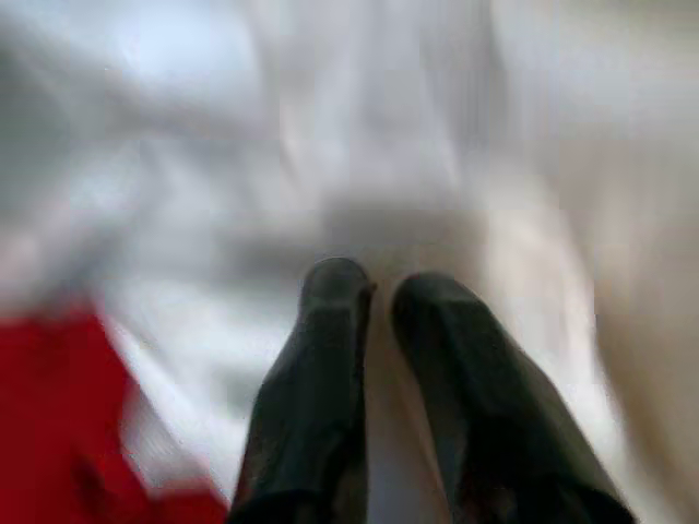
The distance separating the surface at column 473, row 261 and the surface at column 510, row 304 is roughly 0.015 m.
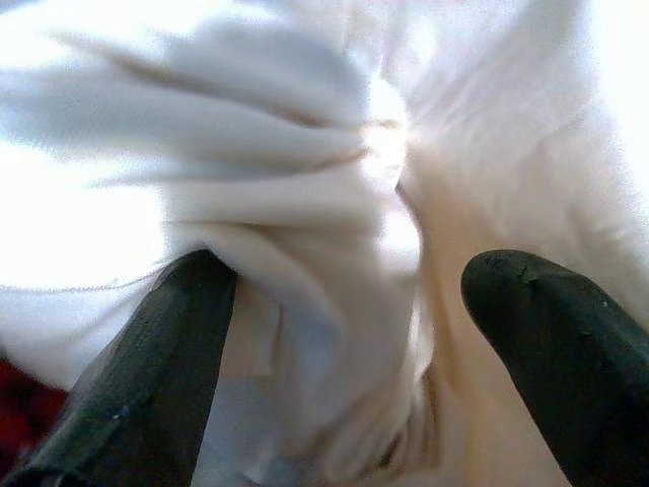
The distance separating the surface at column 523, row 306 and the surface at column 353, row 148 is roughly 0.059 m.
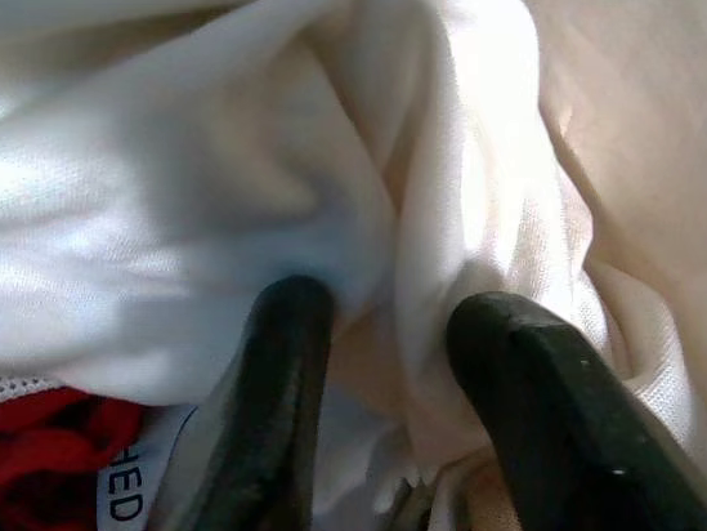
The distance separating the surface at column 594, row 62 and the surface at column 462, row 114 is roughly 0.052 m.
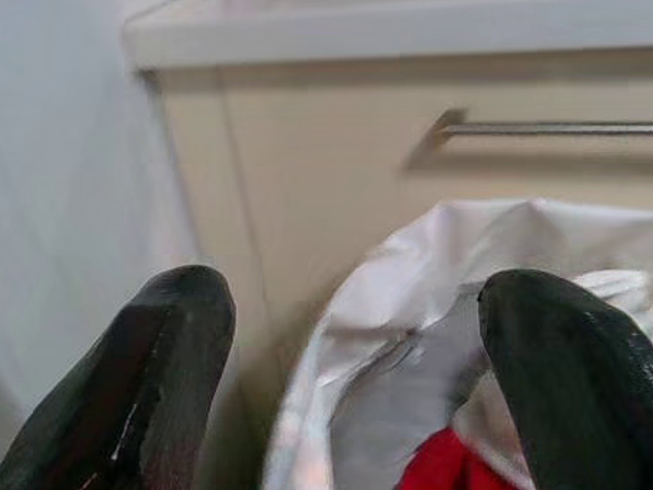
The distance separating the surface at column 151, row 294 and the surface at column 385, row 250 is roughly 0.349 m.
